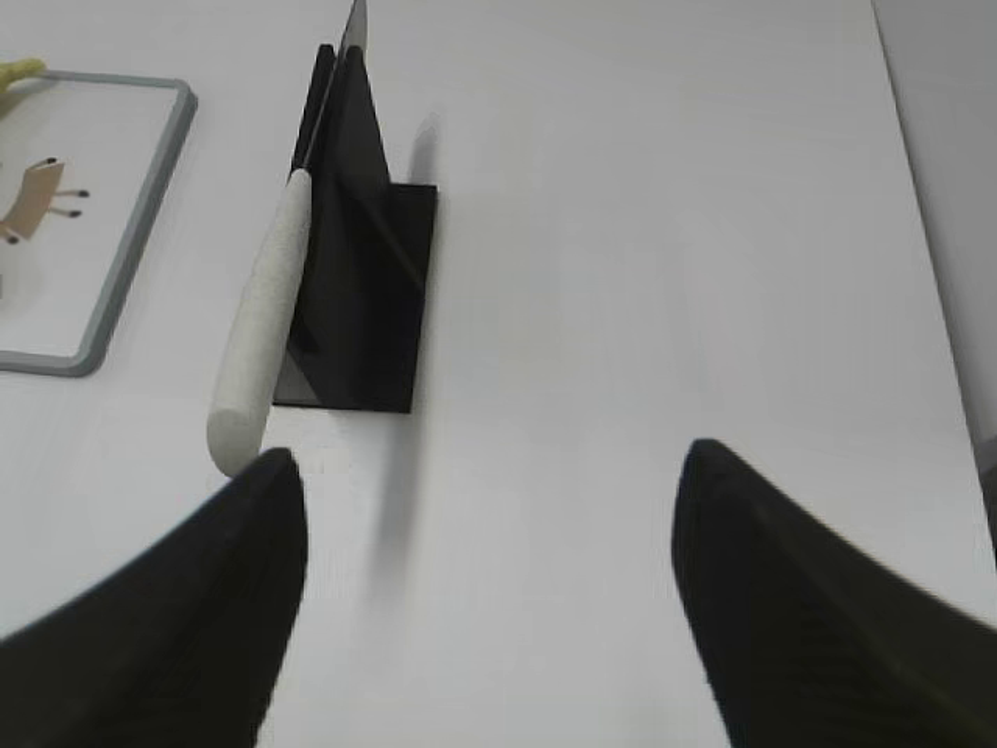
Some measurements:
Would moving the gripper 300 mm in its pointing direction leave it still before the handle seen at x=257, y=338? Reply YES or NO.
NO
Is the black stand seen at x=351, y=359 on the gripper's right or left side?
left
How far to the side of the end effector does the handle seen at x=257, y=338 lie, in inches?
3.4 in to the left
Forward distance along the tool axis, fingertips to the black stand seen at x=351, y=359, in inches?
10.8 in
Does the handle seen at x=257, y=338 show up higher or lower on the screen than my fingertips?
higher
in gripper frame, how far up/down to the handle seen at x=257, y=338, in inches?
1.7 in down
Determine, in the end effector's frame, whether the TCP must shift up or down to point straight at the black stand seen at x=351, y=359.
down
